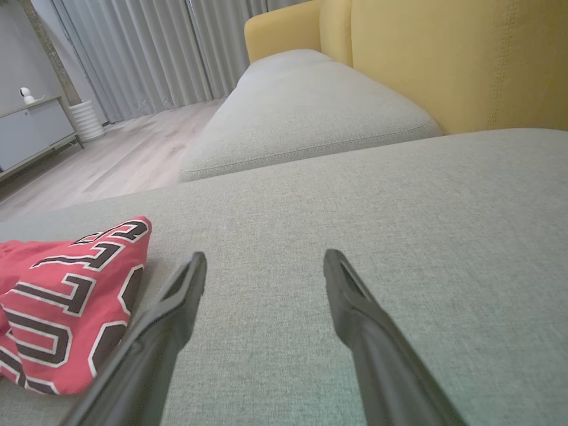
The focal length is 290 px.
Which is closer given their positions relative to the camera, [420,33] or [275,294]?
[275,294]

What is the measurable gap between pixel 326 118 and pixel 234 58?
3.196m

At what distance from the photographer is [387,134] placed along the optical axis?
568 millimetres

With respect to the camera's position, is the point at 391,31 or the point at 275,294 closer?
the point at 275,294

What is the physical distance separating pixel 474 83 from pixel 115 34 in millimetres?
3882

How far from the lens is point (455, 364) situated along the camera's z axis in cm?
14.7

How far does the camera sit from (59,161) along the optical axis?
2447 millimetres

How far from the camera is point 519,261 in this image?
0.195 meters

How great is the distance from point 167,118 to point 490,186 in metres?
3.363

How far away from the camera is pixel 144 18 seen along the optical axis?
3.135 meters

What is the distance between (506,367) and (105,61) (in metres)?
4.267

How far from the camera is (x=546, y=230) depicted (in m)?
0.215

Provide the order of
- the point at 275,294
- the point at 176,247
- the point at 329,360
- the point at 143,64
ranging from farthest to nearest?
the point at 143,64 → the point at 176,247 → the point at 275,294 → the point at 329,360

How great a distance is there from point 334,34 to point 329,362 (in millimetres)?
1874

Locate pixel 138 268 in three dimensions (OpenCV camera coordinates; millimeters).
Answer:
(-114, 43, 216)

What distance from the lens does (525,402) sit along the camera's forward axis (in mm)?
129

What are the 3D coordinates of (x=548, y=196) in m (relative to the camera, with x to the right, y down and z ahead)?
(0.216, -0.014, 0.250)

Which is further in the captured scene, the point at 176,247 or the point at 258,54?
the point at 258,54

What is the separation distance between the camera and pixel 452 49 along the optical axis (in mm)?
566

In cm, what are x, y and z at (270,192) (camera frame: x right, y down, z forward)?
(-1.5, -2.2, 32.8)

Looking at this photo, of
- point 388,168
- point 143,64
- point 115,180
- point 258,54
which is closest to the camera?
point 388,168

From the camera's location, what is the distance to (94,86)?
11.291ft

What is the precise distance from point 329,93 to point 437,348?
0.745m
